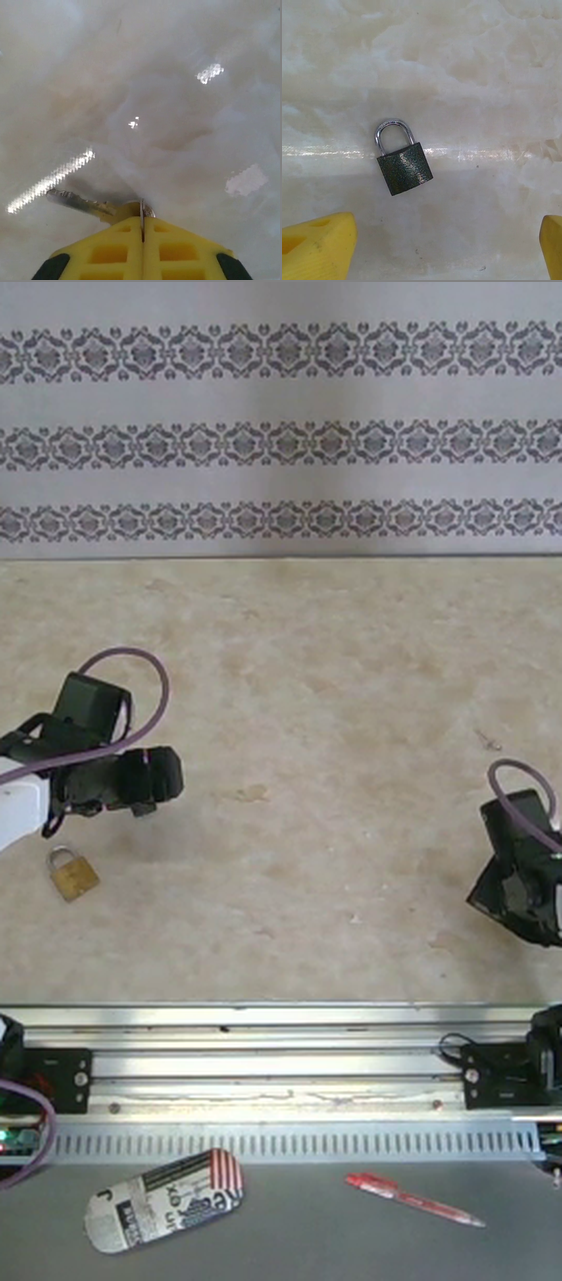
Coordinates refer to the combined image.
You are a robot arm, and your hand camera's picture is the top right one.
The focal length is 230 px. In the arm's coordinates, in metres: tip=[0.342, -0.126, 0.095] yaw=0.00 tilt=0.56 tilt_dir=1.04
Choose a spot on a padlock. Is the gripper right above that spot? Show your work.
Padlock: pixel (404, 168)
Where the gripper would land: (415, 190)
Offset right in the image: about -0.010 m
Offset up in the image: about 0.017 m
Image right, in the arm's axes = (cos(yaw), sin(yaw)) = (cos(0.00), sin(0.00)) = (1.000, 0.000)
Image up, in the arm's axes = (-sin(yaw), cos(yaw)) = (0.000, 1.000)
Move = offset right * image right + offset up * image up = -0.010 * (1.000, 0.000) + 0.017 * (0.000, 1.000) = (-0.010, 0.017) m
Goal = tip + move = (0.342, -0.126) + (-0.010, 0.017) = (0.332, -0.109) m
Length of the move = sqrt((-0.010)^2 + 0.017^2) = 0.01972 m
Lined up (within 0.02 m)? 0.01972 < 0.02, so yes
